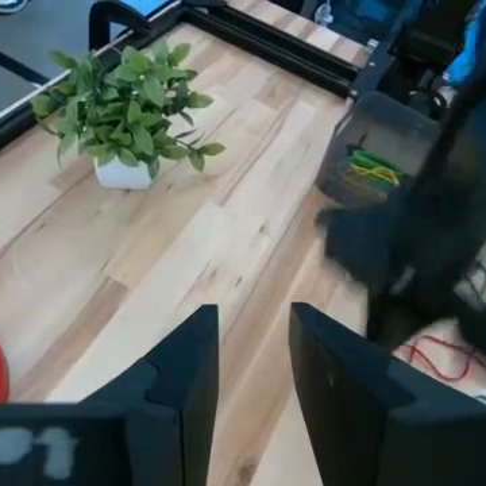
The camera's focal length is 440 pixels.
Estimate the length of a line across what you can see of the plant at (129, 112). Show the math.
Real span ~ 16.5 cm
Opposite edges: (38, 119), (205, 107)
Span in the image = sqrt((205 - 38)**2 + (119 - 107)**2) = 167 px
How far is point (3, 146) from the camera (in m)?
0.499
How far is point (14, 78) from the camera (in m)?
1.850
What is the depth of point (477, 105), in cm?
19.5
